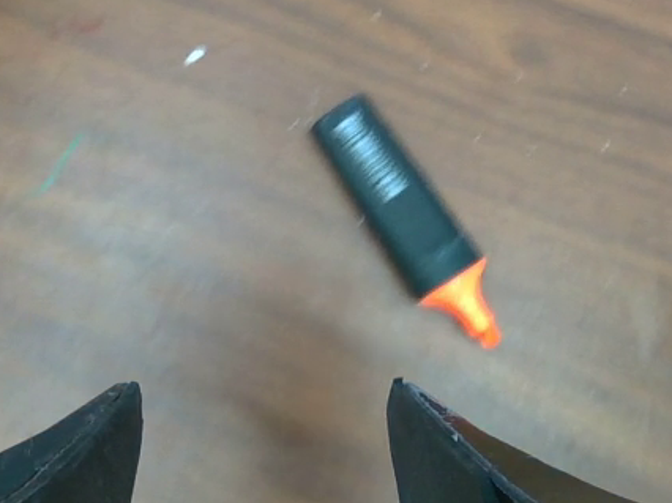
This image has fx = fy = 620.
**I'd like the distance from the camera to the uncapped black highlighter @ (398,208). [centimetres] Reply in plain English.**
Its depth is about 21.5 cm.

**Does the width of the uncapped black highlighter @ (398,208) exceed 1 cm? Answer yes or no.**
Yes

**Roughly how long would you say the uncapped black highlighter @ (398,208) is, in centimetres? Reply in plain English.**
I make the uncapped black highlighter @ (398,208) about 10.1 cm.

